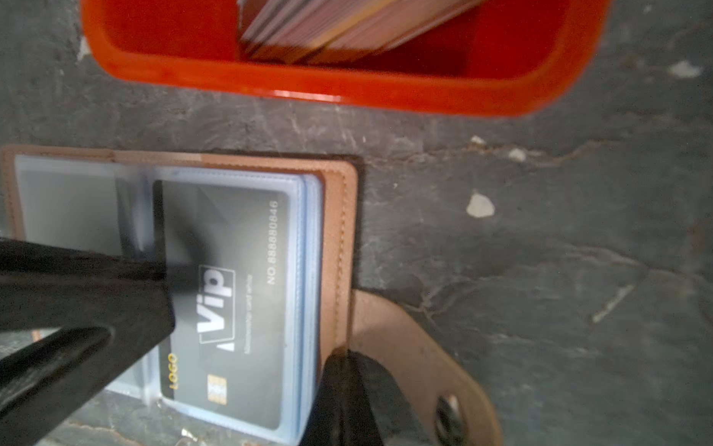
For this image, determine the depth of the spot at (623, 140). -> Approximately 7.4 cm
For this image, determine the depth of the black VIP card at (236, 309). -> Approximately 9.1 cm
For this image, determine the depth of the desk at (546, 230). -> Approximately 8.0 cm
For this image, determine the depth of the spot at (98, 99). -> Approximately 10.0 cm
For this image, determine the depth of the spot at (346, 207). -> Approximately 8.5 cm
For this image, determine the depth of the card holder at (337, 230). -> Approximately 8.6 cm
